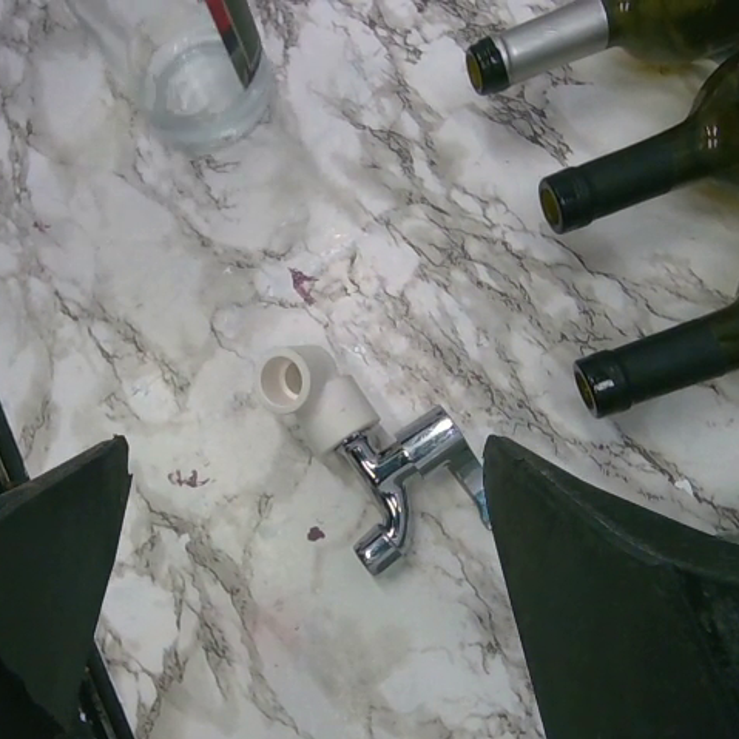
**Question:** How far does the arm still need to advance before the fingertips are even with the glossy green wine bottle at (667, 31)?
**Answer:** 9.8 inches

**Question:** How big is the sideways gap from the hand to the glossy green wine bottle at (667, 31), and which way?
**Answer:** Right 7.1 inches

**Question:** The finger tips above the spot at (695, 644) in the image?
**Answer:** Yes

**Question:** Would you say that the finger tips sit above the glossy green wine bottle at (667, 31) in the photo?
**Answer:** No

